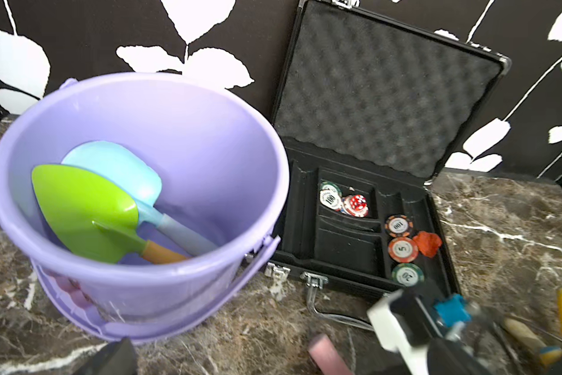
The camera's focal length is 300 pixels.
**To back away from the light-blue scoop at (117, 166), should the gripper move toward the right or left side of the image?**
right

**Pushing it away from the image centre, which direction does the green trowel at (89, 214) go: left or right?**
left

